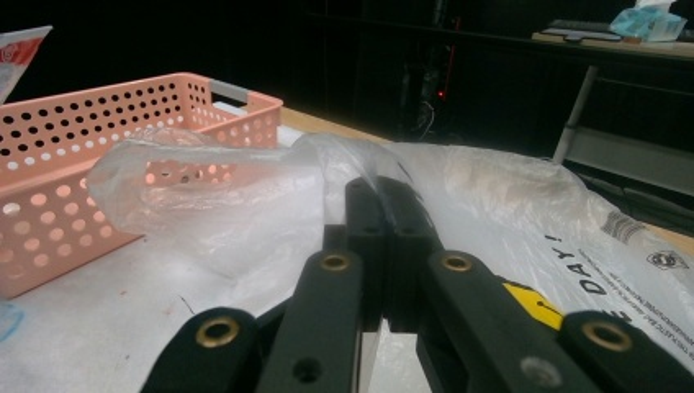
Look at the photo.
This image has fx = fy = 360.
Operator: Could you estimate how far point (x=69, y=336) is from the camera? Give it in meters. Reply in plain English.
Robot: The depth of point (x=69, y=336) is 0.233 meters.
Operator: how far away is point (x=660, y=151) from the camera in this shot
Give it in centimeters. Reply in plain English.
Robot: Measured from the camera, point (x=660, y=151) is 130.5 centimeters away.
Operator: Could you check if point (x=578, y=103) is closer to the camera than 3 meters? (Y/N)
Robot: Y
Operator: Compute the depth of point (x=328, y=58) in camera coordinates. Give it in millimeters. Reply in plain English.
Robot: The z-distance from the camera to point (x=328, y=58) is 1486 millimeters.
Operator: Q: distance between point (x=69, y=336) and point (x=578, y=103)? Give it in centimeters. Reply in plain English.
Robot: Point (x=578, y=103) lies at a distance from point (x=69, y=336) of about 162.3 centimeters.
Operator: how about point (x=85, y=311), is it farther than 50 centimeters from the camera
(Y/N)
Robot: N
